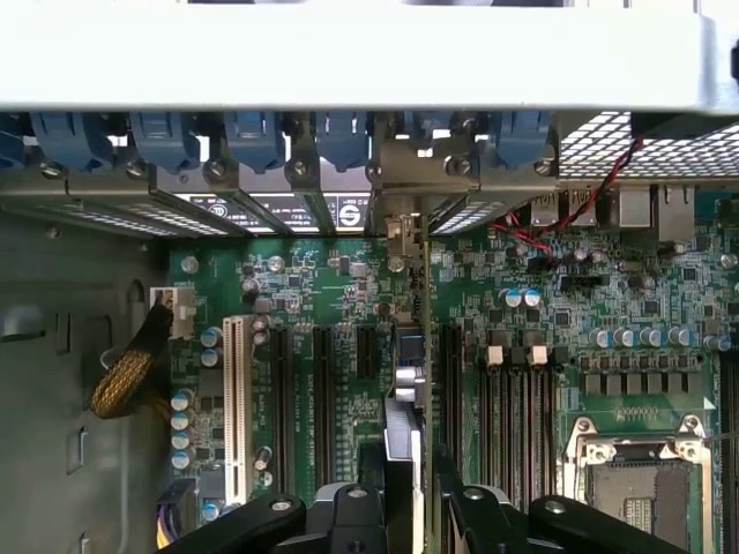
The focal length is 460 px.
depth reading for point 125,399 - 6 in.
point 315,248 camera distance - 9 in.
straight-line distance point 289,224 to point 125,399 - 3 in.
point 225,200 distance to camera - 5 in.
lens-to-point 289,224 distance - 7 in.
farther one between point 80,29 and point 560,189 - Point 560,189.
